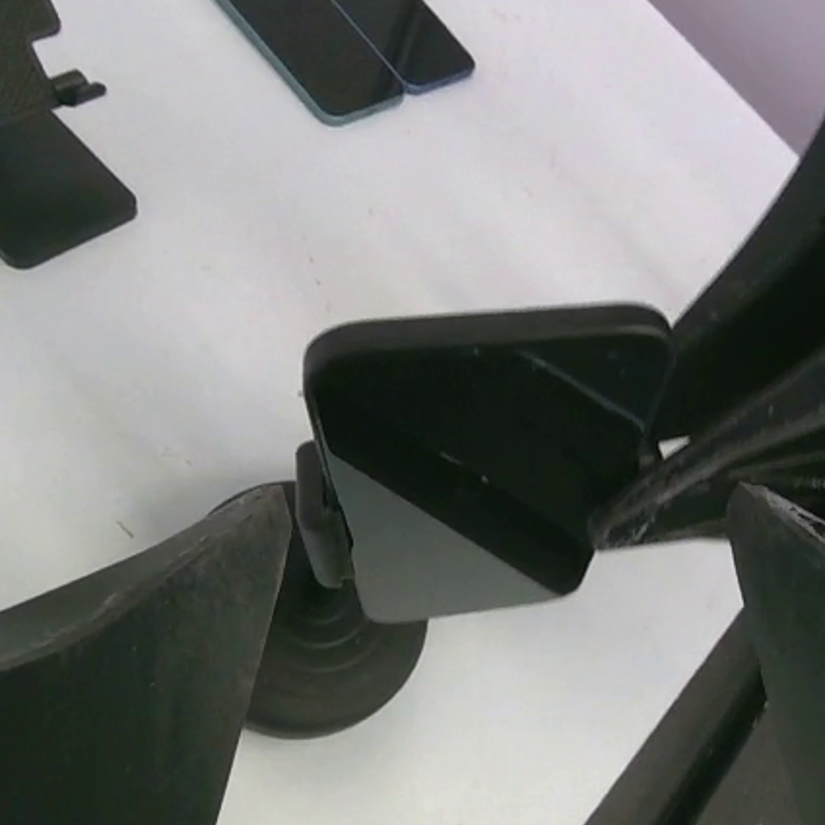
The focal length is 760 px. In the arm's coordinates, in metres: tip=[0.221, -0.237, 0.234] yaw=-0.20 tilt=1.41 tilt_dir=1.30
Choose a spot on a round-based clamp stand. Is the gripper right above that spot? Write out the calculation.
Round-based clamp stand: pixel (334, 666)
Spot straight below the gripper: (426, 564)
Gap right in the picture: about 0.007 m (as if seen from straight overhead; perspective puts the point's pixel left of the landing spot)
Gap up in the picture: about 0.000 m
Picture right, in the arm's axes = (cos(yaw), sin(yaw)) = (cos(-0.20), sin(-0.20)) = (0.980, -0.199)
Picture up, in the arm's axes = (-sin(yaw), cos(yaw)) = (0.199, 0.980)
Move = gap right * picture right + gap up * picture up = 0.007 * (0.980, -0.199) + 0.000 * (0.199, 0.980) = (0.007, -0.001) m
Goal = tip + move = (0.221, -0.237) + (0.007, -0.001) = (0.228, -0.238) m
Length of the move = sqrt(0.007^2 + (-0.001)^2) = 0.007 m
Lined up (within 0.02 m)? 0.007 < 0.02, so yes
